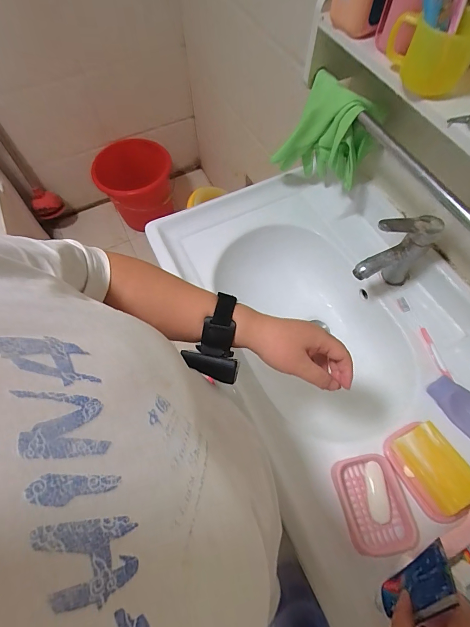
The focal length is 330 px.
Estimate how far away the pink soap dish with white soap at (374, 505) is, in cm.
48.9
